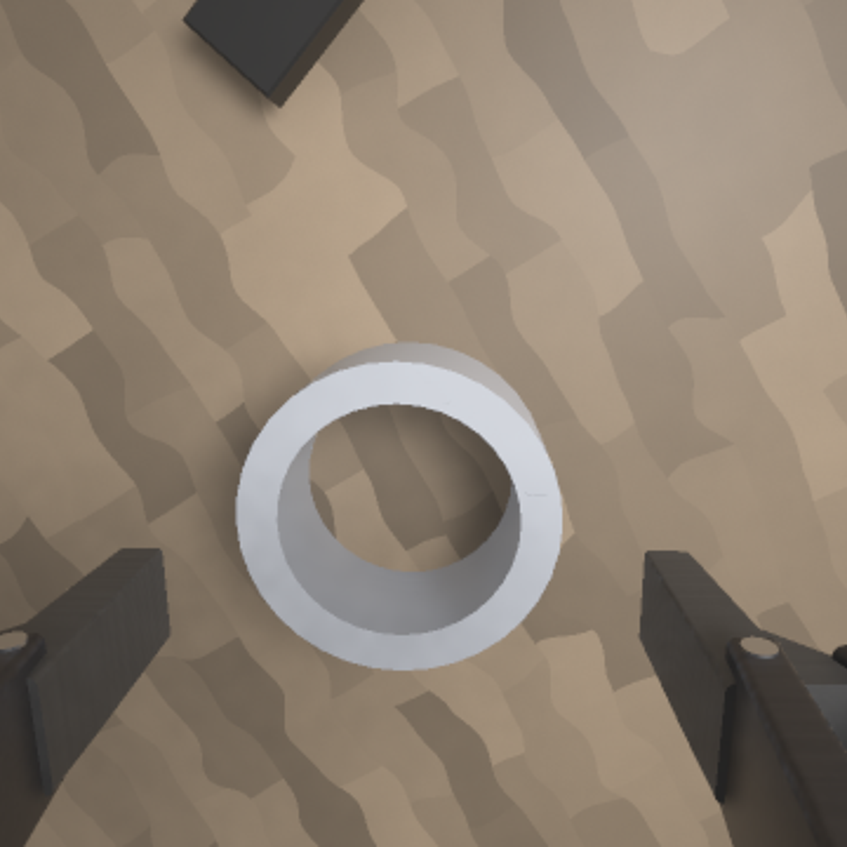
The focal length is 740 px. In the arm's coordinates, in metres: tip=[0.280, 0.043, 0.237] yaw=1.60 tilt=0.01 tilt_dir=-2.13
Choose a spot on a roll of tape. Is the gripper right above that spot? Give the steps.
Roll of tape: pixel (363, 591)
Where the gripper would land: (434, 423)
Offset right in the image ≈ -0.025 m
Offset up in the image ≈ -0.055 m
Image right, in the arm's axes = (cos(yaw), sin(yaw)) = (cos(1.60), sin(1.60)) = (-0.029, 1.000)
Image up, in the arm's axes = (-sin(yaw), cos(yaw)) = (-1.000, -0.029)
Move = offset right * image right + offset up * image up = -0.025 * (-0.029, 1.000) + (-0.055) * (-1.000, -0.029) = (0.056, -0.023) m
Goal = tip + move = (0.280, 0.043) + (0.056, -0.023) = (0.336, 0.020) m
Distance to move = sqrt(0.056^2 + (-0.023)^2) = 0.061 m
Lined up (within 0.02 m)? 0.061 >= 0.02, so no
